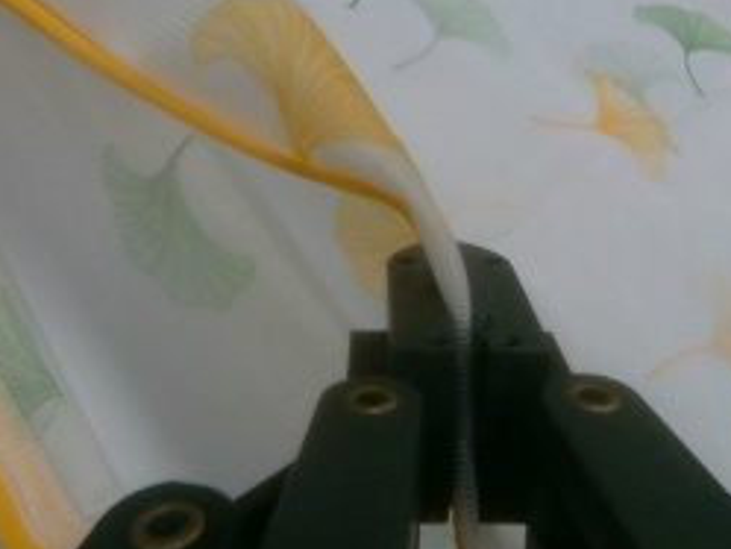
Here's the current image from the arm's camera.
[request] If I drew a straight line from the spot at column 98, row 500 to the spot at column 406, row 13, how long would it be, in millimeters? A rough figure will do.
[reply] Best guess: 200mm.
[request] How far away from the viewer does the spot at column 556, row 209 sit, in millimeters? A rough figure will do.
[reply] Approximately 219mm.
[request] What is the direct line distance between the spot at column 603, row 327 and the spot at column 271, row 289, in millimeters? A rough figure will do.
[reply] 106mm or so.
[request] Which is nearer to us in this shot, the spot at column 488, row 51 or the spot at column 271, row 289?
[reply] I'd say the spot at column 271, row 289.
